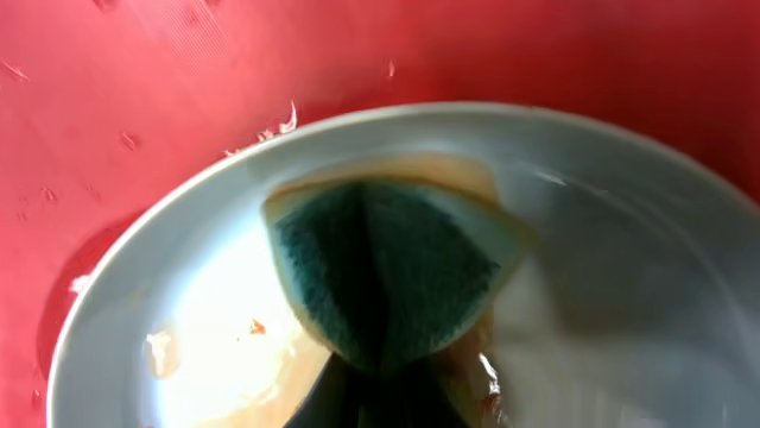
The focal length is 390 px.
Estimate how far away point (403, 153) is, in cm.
8.4
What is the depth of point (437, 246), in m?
0.082
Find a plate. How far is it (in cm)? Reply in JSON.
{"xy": [624, 350], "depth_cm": 9.8}
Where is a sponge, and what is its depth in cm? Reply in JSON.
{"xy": [397, 250], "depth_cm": 8.0}
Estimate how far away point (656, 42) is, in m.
0.081
